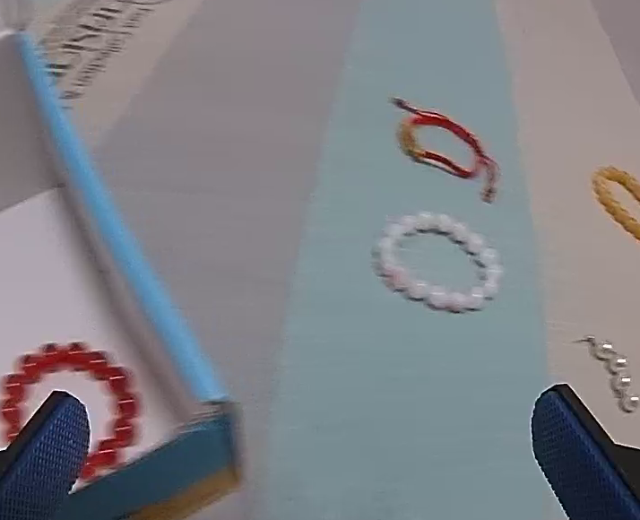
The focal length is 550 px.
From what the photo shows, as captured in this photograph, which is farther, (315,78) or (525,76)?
(525,76)

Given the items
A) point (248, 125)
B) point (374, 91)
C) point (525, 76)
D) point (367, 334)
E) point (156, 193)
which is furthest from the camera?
point (525, 76)

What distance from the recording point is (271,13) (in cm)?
48.4

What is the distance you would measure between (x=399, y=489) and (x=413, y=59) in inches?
14.00

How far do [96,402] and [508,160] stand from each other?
1.059ft

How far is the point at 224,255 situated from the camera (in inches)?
12.52

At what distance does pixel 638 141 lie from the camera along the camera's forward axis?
0.435 m

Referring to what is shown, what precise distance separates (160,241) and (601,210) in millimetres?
311

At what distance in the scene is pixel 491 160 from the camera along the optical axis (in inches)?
15.25

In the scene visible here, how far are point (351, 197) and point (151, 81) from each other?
0.626 ft

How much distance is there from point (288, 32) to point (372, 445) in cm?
35.9

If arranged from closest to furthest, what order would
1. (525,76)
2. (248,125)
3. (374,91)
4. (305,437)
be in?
(305,437) → (248,125) → (374,91) → (525,76)

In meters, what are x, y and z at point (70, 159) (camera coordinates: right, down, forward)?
(-0.097, -0.039, 0.198)

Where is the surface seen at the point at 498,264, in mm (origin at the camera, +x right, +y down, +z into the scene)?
(111, 3, 332)

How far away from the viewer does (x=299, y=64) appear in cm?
43.6

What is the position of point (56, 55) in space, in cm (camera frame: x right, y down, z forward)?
(-22.9, -17.8, 42.1)

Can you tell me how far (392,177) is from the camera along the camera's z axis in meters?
0.369

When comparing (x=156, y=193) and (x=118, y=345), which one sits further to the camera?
(x=156, y=193)

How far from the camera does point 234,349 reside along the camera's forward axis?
0.285 m

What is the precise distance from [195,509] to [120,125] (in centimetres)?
27.0

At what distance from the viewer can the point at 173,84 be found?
1.332ft

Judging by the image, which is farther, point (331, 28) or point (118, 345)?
point (331, 28)

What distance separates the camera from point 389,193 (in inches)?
14.16
